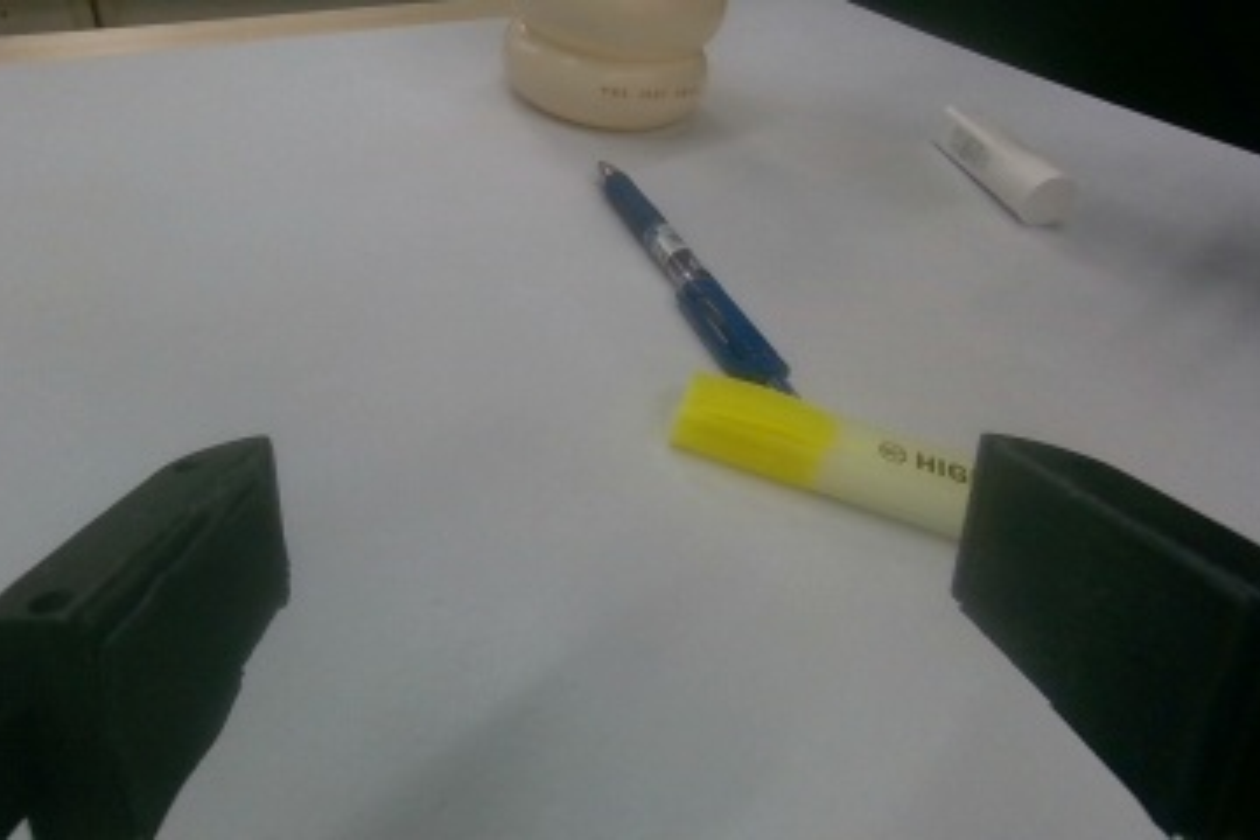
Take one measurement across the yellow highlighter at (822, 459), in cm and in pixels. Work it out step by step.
Real size ≈ 2.0 cm
Edge pixels: (813, 489), (837, 419)
Size in the image = √((837 - 813)² + (489 - 419)²) = 74 px
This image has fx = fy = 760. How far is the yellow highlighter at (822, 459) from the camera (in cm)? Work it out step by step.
Distance from the camera = focal length × real size / size in the image = 760 × 2.0 / 74 = 20.5 cm
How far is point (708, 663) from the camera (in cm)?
16.5
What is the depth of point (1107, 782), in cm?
15.6
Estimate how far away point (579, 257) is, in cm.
27.9
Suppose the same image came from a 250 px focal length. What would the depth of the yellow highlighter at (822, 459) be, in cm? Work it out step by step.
Distance from the camera = focal length × real size / size in the image = 250 × 2.0 / 74 = 6.8 cm
